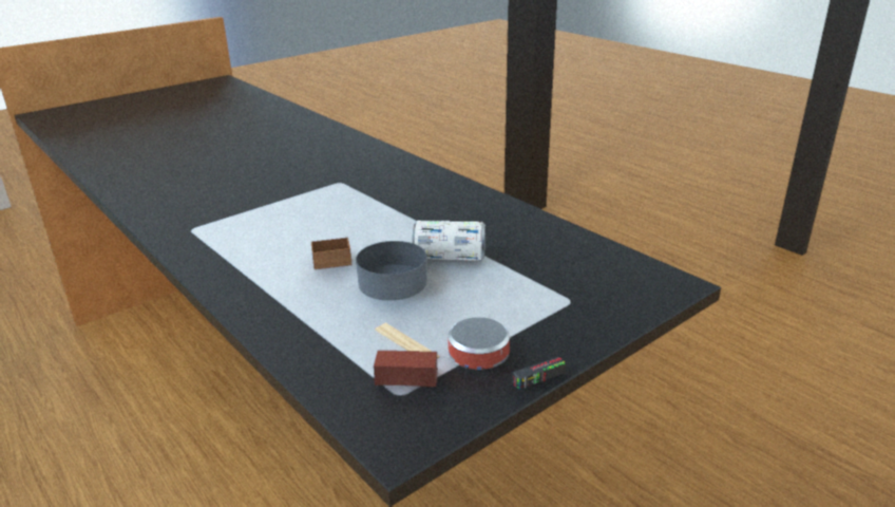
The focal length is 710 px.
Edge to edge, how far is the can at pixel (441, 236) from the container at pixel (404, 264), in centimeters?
0.7
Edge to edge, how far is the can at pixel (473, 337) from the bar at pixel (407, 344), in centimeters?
1.3
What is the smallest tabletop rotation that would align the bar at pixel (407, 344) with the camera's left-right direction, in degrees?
46
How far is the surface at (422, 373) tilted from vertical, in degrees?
1
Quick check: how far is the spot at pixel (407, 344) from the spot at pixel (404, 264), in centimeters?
23.4
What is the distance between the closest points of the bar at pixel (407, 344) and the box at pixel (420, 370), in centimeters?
1.3
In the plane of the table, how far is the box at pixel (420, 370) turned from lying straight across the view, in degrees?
4
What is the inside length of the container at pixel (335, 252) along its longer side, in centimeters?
6.1
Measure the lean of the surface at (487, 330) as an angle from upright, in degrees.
90
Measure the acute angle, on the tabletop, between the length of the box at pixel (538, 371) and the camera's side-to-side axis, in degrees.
26
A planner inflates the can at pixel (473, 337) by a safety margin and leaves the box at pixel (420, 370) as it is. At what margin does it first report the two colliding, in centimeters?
2.6
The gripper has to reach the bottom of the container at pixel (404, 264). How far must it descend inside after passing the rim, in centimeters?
4.5
